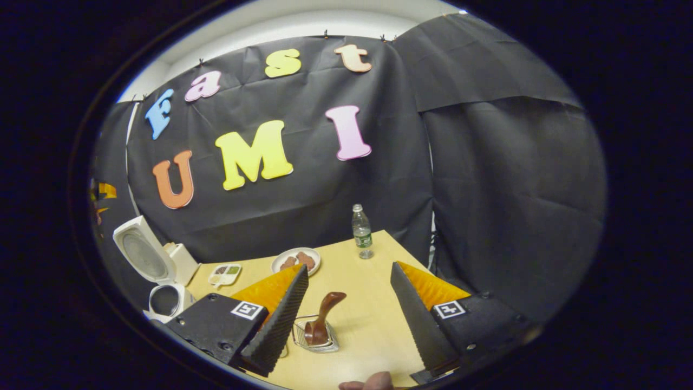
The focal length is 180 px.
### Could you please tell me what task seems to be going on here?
A two-jawed gripper seems to be reaching toward a brown, curved-handled object on the table.

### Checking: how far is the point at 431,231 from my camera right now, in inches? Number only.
39.1

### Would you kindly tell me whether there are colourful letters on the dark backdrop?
Yes, there are colourful letters on the dark backdrop.

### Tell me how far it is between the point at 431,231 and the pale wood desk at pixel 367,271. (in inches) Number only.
26.1

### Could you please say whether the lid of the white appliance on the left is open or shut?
It is open.

